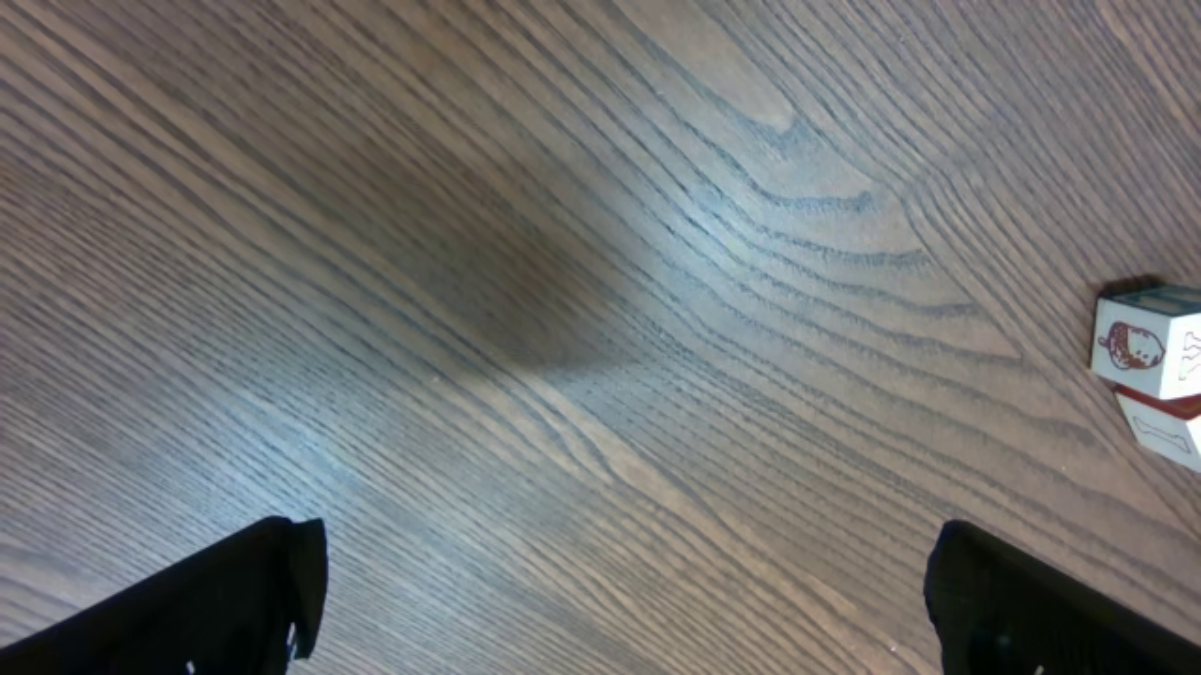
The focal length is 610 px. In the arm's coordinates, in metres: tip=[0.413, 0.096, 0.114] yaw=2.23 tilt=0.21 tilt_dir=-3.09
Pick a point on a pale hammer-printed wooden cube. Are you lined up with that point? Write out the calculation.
Pale hammer-printed wooden cube: pixel (1149, 319)
Spot straight below the gripper: (557, 335)
Error right in the picture ≈ 0.204 m
Error up in the picture ≈ 0.009 m
Picture right, in the arm's axes = (cos(yaw), sin(yaw)) = (cos(2.23), sin(2.23)) = (-0.612, 0.790)
Picture up, in the arm's axes = (-sin(yaw), cos(yaw)) = (-0.790, -0.612)
Move = error right × picture right + error up × picture up = 0.204 × (-0.612, 0.790) + 0.009 × (-0.790, -0.612) = (-0.132, 0.156) m
New position = tip + move = (0.413, 0.096) + (-0.132, 0.156) = (0.281, 0.252) m
Distance to move = √((-0.132)² + 0.156²) = 0.204 m
Lined up (within 0.02 m)? 0.204 ≥ 0.02, so no
